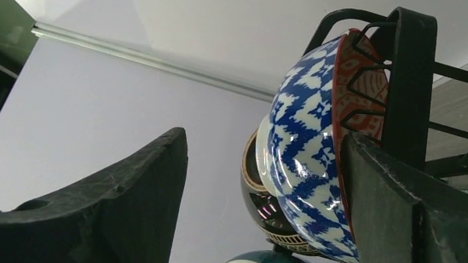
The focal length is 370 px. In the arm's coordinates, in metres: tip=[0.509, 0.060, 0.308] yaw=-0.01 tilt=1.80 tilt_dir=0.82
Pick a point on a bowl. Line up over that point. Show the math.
Bowl: at (314, 101)
Going straight down, the gripper lands at: (277, 140)
Error right in the image ≈ 0.021 m
Error up in the image ≈ -0.008 m, ignoring height (the point only appears above the landing spot because of the viewpoint)
Image right, in the arm's axes = (cos(yaw), sin(yaw)) = (cos(-0.01), sin(-0.01)) = (1.000, -0.010)
Image up, in the arm's axes = (-sin(yaw), cos(yaw)) = (0.010, 1.000)
Move = error right * image right + error up * image up = 0.021 * (1.000, -0.010) + (-0.008) * (0.010, 1.000) = (0.021, -0.008) m
New position = tip + move = (0.509, 0.060) + (0.021, -0.008) = (0.530, 0.052) m
Length of the move = sqrt(0.021^2 + (-0.008)^2) = 0.022 m
Lined up to begin with (within 0.02 m)? 0.022 >= 0.02, so no
